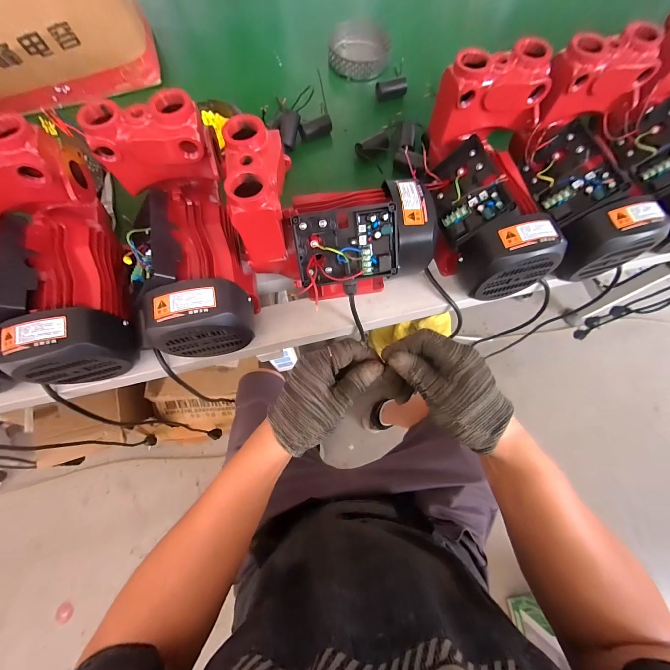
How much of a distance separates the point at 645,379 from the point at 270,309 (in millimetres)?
1536

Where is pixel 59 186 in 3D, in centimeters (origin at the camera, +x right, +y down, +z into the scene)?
(-30.5, -16.4, 32.9)

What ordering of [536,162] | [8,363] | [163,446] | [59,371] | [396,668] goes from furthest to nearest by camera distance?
[163,446] > [536,162] > [59,371] > [8,363] > [396,668]

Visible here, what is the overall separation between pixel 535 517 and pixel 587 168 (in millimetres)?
446

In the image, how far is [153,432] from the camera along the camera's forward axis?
0.89 meters

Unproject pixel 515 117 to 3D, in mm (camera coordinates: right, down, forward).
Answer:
(234, -282, 386)

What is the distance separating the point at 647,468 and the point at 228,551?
53.89 inches

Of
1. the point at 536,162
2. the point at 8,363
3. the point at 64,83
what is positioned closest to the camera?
the point at 8,363

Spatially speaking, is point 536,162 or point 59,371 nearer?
point 59,371

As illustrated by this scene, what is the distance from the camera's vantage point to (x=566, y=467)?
1140 millimetres

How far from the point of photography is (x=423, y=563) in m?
0.32

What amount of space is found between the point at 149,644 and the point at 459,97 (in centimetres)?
62.6

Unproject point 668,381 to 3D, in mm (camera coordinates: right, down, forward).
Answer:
(1328, 187, 1183)

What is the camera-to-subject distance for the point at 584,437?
1086mm

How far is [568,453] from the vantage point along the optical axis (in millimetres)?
1130

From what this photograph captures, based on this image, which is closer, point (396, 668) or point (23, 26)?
point (396, 668)

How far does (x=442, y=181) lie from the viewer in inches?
16.77

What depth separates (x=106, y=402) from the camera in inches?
32.82

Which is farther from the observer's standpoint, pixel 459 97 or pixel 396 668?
pixel 459 97

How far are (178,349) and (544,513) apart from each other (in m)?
0.43

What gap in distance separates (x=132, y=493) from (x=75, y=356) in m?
0.96

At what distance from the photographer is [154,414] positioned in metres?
0.95

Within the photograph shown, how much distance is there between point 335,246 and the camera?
1.227ft
